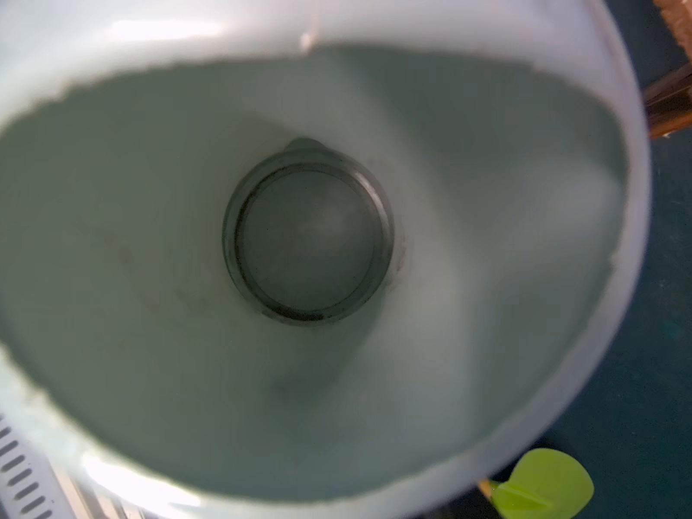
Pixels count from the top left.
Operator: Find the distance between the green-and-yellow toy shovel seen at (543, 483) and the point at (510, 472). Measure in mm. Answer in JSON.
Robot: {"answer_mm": 25}
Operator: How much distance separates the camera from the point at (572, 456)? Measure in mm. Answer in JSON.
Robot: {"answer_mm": 274}
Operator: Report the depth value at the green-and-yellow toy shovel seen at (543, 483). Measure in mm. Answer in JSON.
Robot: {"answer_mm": 258}
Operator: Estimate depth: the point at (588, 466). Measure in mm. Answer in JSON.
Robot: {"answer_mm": 275}
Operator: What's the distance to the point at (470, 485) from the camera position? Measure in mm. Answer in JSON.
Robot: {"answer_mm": 55}
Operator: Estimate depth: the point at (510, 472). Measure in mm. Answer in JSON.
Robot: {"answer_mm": 260}
